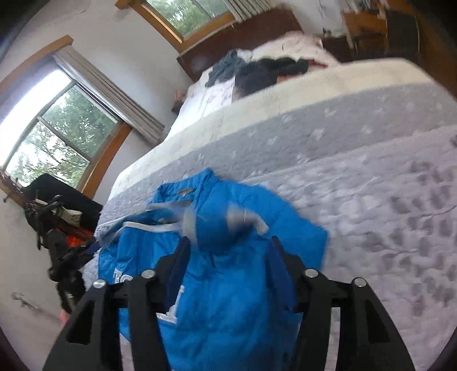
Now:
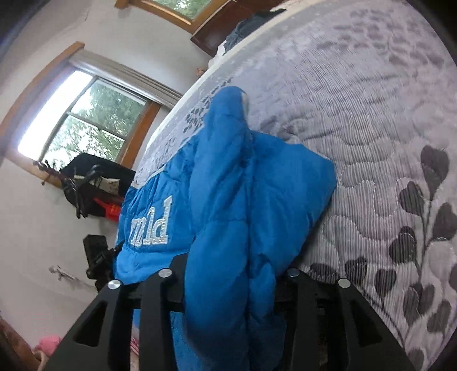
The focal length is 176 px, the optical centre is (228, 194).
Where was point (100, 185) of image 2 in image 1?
[62, 215]
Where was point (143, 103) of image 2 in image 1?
[115, 122]
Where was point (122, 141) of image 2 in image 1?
[87, 162]
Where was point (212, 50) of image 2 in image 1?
[195, 74]
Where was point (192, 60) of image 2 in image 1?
[173, 82]
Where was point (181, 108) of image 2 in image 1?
[160, 173]
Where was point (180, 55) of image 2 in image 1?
[162, 74]
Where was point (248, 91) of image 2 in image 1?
hidden
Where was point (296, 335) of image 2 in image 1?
on the gripper
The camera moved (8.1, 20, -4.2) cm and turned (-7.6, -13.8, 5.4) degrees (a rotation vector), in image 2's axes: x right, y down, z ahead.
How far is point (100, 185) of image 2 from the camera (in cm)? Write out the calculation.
Match in image 1: (62, 215)
Lens distortion: too large to triangulate
Estimated depth: about 115.5 cm
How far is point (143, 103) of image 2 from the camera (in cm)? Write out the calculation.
Match in image 1: (115, 122)
Lens distortion: too large to triangulate
Estimated depth: about 195.0 cm
